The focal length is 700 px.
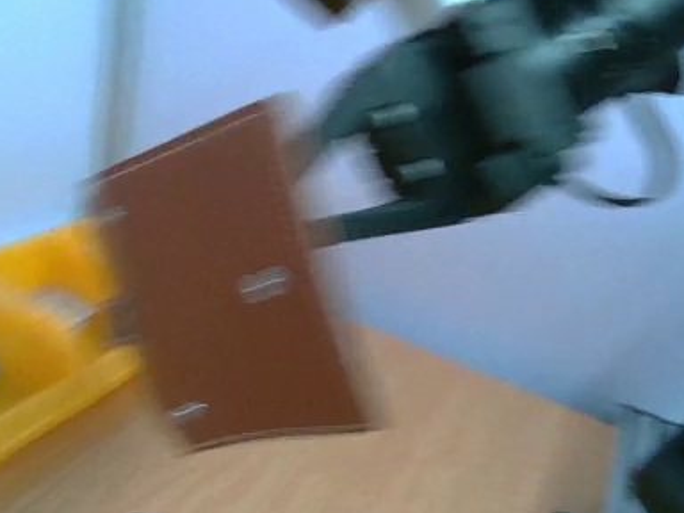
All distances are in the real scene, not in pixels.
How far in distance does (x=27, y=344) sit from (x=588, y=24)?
481mm

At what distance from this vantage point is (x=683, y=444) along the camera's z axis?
0.460 meters

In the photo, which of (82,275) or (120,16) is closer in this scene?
(82,275)

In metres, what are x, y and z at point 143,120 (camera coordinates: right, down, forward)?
(-0.260, -0.177, 0.932)

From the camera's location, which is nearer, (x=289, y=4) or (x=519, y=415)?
(x=519, y=415)

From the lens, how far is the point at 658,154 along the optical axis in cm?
68.9

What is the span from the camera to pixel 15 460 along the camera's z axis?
1.677 feet

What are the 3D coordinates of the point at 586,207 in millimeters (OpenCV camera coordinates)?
(256, -51, 730)

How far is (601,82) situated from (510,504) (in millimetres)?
435

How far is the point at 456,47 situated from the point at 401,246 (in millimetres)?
591

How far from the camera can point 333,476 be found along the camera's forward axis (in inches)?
22.49

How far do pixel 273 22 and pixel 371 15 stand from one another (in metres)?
0.121

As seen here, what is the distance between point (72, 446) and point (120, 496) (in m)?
0.066

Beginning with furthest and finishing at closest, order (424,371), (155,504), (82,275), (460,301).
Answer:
(460,301)
(424,371)
(82,275)
(155,504)

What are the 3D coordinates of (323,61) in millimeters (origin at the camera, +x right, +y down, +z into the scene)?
(-21, -220, 810)

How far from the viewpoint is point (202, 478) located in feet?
1.761

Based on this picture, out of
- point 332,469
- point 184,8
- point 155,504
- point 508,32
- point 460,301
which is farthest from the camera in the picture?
point 184,8

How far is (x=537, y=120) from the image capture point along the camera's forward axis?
226 mm

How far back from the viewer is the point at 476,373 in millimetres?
779

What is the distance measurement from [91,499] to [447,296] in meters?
0.460

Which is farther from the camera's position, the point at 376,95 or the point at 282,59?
the point at 282,59

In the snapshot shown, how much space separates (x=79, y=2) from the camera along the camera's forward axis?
2.772 ft

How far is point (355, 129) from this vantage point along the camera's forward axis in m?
0.239
